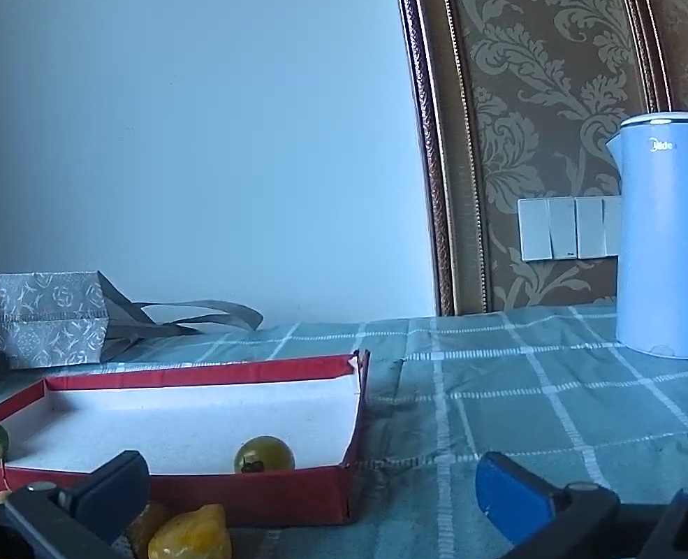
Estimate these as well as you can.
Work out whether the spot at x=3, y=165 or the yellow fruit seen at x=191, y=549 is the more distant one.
the spot at x=3, y=165

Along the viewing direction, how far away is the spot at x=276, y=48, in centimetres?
around 81.4 centimetres

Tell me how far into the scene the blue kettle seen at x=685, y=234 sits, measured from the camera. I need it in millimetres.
around 412 millimetres

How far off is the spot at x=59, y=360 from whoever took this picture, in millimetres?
around 581 millimetres

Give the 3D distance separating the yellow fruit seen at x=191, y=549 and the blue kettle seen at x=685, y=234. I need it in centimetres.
around 47.2 centimetres

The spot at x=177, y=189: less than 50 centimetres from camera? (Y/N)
N

